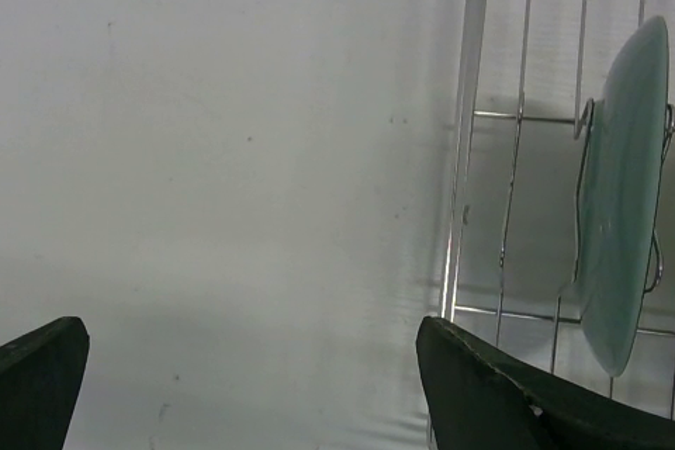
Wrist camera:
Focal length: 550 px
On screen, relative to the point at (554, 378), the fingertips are higher.
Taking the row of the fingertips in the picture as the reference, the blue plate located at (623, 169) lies above it.
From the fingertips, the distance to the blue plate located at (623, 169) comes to 14.0 cm.
